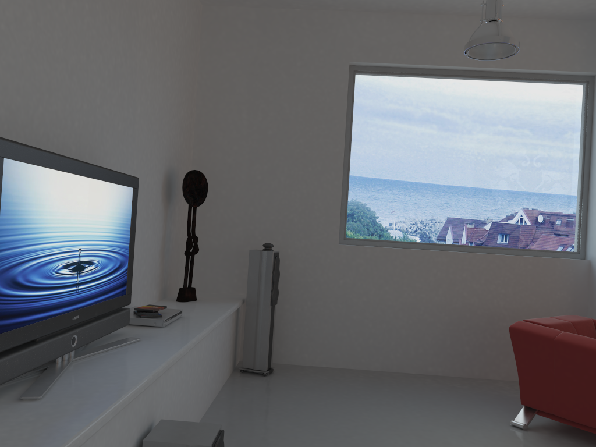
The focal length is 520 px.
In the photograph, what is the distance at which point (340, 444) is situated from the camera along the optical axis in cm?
321

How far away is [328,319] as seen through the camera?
16.5 ft

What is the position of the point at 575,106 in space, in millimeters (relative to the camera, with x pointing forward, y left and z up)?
(5084, -2737, 1149)

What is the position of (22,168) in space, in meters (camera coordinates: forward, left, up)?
(1.89, 1.00, 0.20)

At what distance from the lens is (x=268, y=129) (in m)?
5.11

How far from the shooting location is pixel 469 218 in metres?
5.12

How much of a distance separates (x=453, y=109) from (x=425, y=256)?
4.92 feet

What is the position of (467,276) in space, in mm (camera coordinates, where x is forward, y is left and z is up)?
(4983, -1638, -509)

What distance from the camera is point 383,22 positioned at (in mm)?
5067

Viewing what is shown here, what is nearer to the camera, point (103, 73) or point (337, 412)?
point (103, 73)

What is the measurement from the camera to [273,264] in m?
4.64

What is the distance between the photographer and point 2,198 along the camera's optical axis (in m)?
1.78

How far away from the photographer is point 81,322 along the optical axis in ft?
7.94

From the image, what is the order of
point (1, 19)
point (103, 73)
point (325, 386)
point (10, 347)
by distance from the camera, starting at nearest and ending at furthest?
point (10, 347)
point (1, 19)
point (103, 73)
point (325, 386)

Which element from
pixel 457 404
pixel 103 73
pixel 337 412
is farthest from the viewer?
pixel 457 404

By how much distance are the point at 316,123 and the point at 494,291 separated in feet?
7.78

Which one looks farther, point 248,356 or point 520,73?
point 520,73

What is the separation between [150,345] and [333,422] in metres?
1.50

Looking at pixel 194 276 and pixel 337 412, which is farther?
pixel 194 276

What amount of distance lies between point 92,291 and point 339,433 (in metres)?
1.87

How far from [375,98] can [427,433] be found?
10.4 ft

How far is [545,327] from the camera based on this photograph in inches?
147

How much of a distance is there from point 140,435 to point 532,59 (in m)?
4.74
